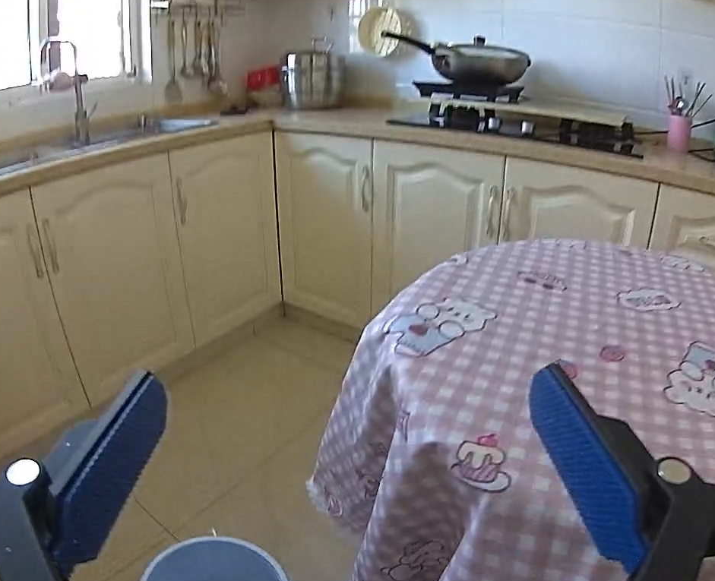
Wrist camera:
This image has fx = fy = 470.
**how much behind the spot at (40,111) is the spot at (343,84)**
0.55m

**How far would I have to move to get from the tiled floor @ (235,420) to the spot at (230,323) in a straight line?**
0.41m

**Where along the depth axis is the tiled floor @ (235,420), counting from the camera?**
1.34m

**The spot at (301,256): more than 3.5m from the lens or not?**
no

